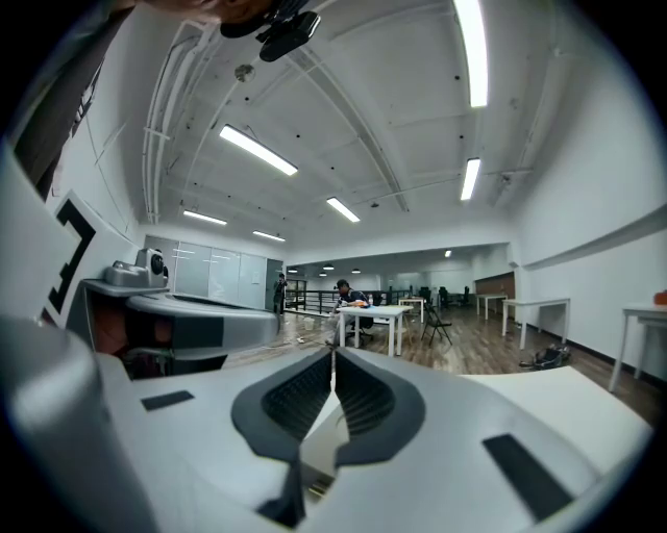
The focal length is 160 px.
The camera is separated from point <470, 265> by fifteen feet.
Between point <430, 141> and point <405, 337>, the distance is twelve feet.
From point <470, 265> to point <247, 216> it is twenty-six feet.
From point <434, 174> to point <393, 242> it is seven feet.
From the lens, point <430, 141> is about six feet away.
